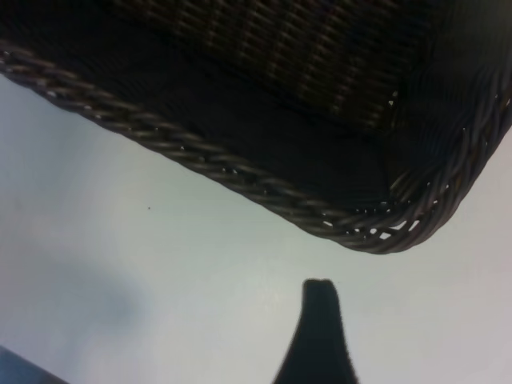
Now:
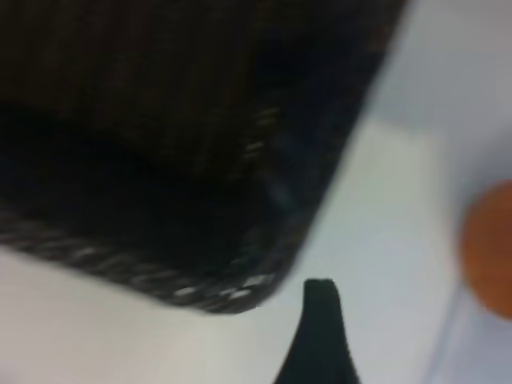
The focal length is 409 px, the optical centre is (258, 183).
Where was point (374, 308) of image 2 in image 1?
[464, 291]
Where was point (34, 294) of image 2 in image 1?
[125, 228]
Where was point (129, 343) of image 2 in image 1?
[208, 287]
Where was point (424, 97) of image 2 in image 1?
out of view
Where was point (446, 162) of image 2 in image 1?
out of view
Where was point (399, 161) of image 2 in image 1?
out of view
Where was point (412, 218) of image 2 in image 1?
out of view
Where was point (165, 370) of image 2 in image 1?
[239, 318]
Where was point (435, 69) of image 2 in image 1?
out of view
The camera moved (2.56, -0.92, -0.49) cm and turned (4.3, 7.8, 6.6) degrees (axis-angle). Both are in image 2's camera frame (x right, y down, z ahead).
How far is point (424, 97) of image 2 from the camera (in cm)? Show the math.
Match in image 1: out of view, so can't triangulate
Estimated depth ≈ 27.2 cm
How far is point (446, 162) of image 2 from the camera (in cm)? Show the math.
Match in image 1: out of view, so can't triangulate
Estimated depth ≈ 28.5 cm
